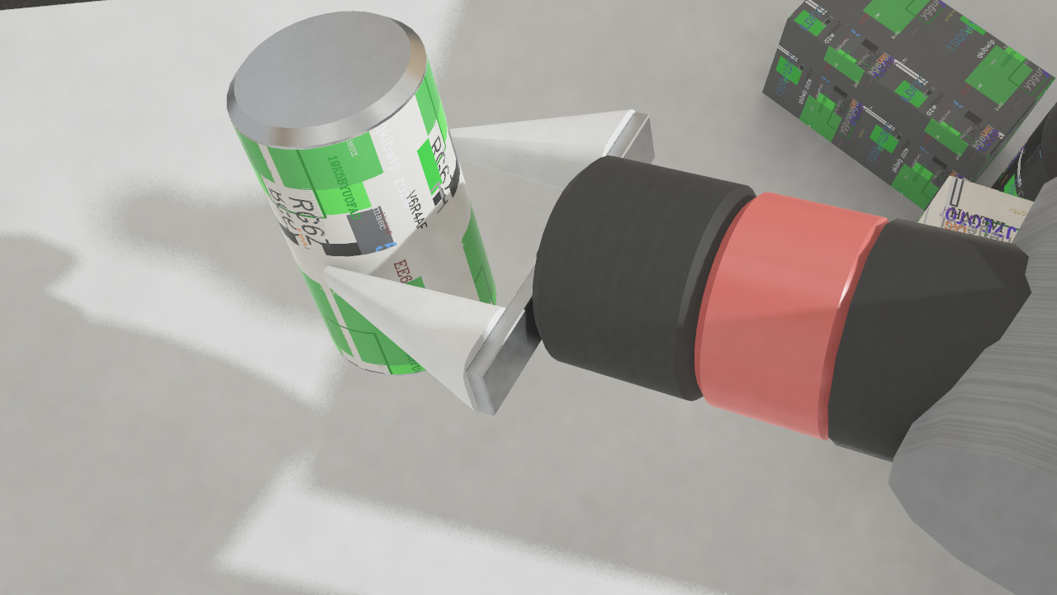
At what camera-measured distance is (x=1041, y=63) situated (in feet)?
2.447

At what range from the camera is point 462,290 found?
1.467ft

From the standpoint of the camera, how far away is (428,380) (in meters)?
0.667

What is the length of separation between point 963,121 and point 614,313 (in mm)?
353

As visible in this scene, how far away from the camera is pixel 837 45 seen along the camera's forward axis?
2.165ft

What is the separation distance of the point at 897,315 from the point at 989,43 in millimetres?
387

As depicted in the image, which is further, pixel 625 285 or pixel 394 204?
pixel 394 204

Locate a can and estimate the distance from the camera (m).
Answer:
(359, 168), 0.388 m

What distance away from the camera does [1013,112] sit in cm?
64.5

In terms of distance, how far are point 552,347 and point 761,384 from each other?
0.069 metres

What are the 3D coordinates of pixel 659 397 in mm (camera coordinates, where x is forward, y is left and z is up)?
(665, -69, -53)

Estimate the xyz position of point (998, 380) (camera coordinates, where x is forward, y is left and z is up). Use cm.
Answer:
(31.0, -11.7, -2.1)

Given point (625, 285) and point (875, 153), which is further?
point (875, 153)

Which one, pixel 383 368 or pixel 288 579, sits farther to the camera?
pixel 288 579

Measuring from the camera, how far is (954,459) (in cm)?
30.9

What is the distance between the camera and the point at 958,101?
64.8 centimetres

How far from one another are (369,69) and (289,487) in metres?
0.312

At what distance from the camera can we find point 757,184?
2.340 feet
